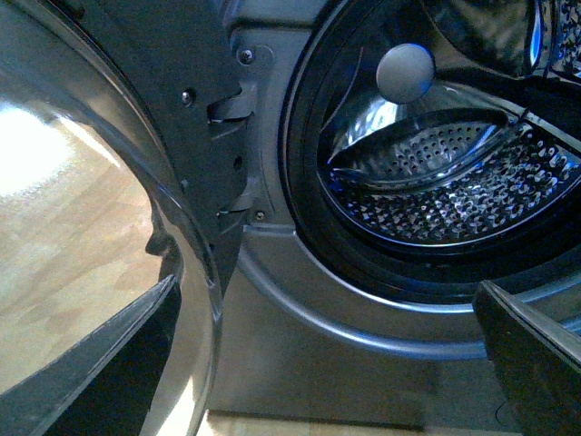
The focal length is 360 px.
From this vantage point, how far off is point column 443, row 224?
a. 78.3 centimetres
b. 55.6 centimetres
b. 55.6 centimetres
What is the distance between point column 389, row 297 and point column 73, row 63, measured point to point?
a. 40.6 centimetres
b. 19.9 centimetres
a. 40.6 centimetres
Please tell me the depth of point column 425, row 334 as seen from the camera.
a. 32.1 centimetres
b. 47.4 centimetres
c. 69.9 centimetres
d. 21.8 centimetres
b. 47.4 centimetres
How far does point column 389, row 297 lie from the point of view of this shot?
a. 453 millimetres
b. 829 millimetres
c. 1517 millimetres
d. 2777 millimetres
a. 453 millimetres
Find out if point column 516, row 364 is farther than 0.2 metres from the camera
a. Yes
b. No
b. No
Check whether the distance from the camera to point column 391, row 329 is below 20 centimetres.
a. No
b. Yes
a. No
